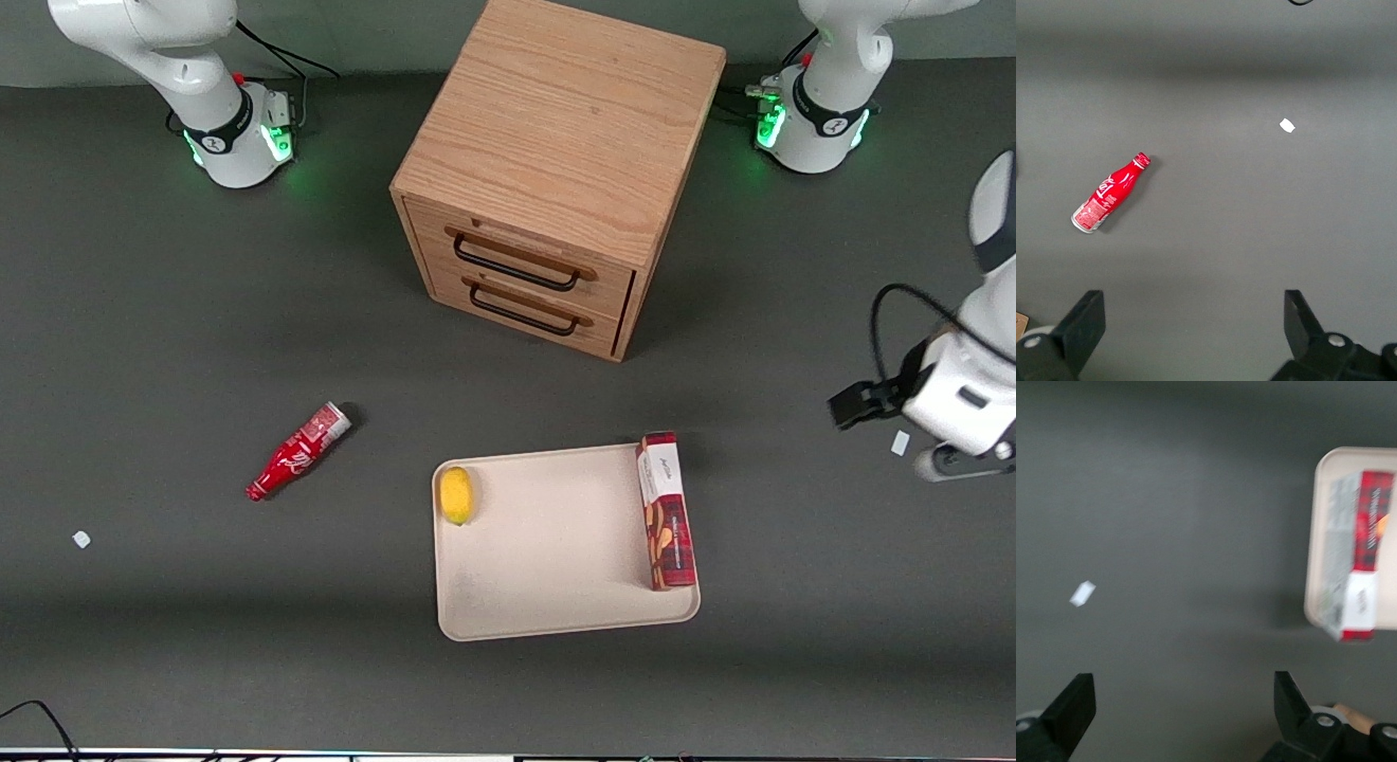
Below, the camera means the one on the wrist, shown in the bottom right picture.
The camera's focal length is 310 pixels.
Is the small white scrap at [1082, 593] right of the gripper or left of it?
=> Measured against the claw, the small white scrap at [1082, 593] lies left.
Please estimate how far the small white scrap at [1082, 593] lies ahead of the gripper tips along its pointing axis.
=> Looking down the gripper's axis, the fingertips are behind the small white scrap at [1082, 593] by 12.7 inches.
